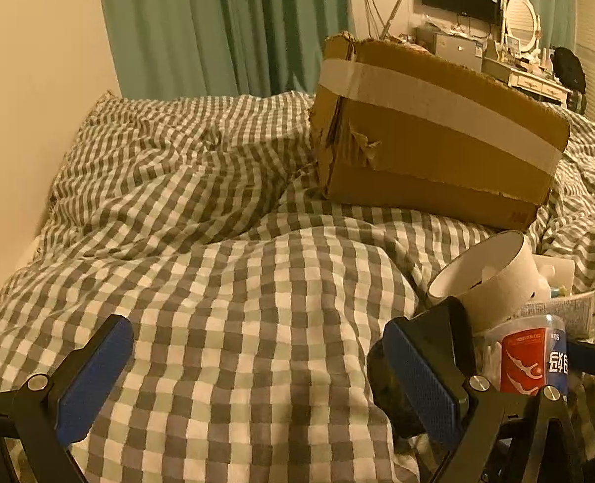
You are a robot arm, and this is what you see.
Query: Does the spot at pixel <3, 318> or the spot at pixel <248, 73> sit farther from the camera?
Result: the spot at pixel <248, 73>
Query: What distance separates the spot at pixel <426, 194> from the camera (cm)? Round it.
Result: 26 cm
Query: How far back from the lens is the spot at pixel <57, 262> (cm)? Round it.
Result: 21 cm
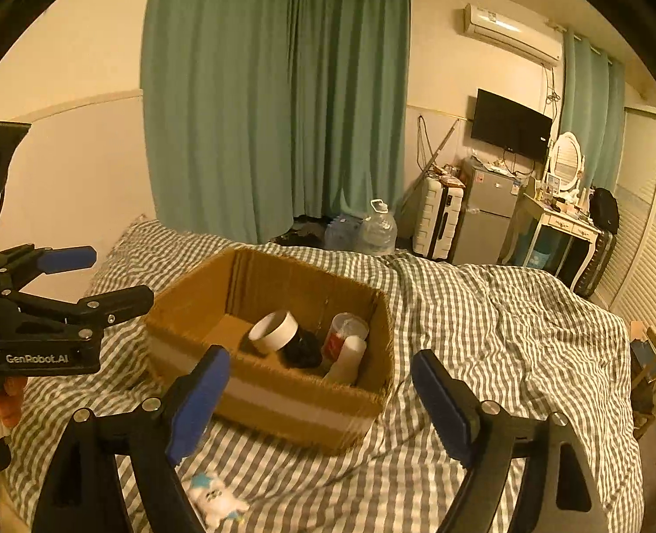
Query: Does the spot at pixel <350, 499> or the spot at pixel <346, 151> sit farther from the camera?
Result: the spot at pixel <346, 151>
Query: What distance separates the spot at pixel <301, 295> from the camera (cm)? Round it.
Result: 46 cm
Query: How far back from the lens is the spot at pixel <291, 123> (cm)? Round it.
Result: 207 cm
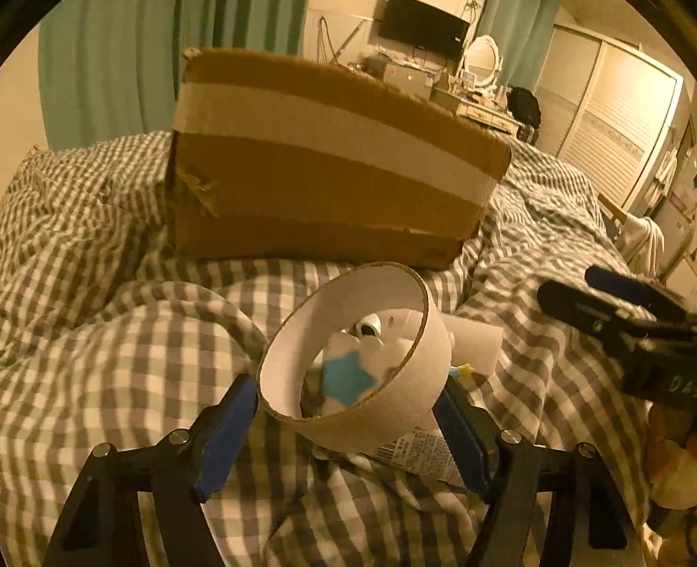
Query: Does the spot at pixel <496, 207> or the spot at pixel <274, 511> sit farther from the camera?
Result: the spot at pixel <496, 207>
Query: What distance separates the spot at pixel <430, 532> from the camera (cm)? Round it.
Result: 11 cm
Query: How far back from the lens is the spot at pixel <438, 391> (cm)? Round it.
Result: 10 cm
